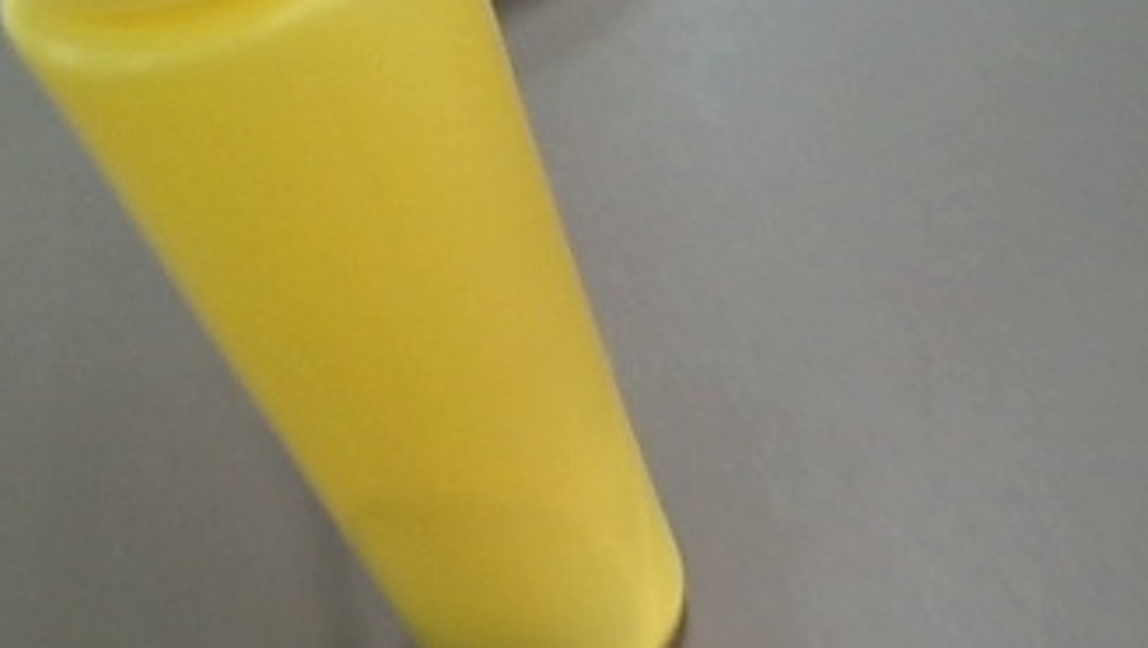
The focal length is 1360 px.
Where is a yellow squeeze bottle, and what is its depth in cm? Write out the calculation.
Pixel: (348, 267)
Opposite edges: (132, 216), (517, 87)
Size in the image = √((517 − 132)² + (216 − 87)²) = 406 px
Real size ≈ 4.3 cm
Distance = focal length × real size ÷ size in the image = 1360 × 4.3 ÷ 406 = 14.4 cm
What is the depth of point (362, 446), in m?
0.17
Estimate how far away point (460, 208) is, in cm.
14.5
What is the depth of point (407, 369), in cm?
15.7
